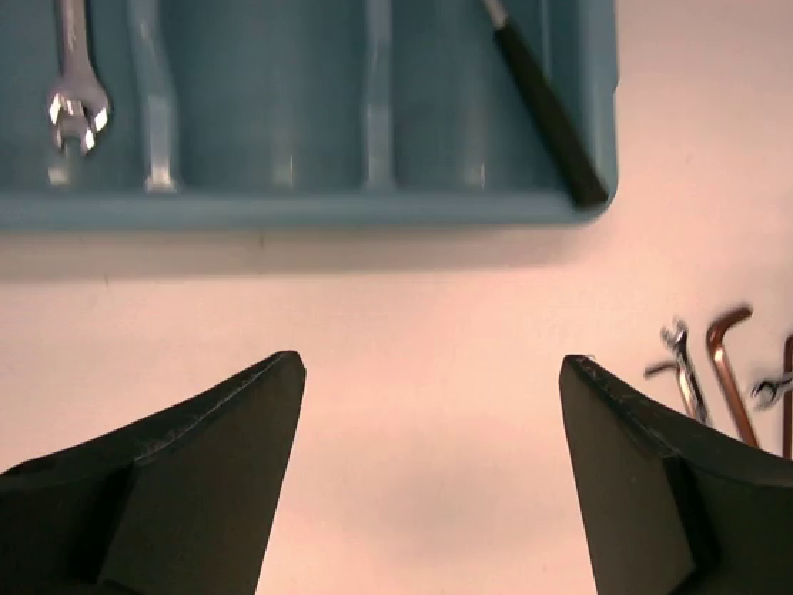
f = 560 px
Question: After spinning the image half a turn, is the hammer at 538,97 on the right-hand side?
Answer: No

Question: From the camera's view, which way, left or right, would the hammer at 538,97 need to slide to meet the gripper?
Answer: Left

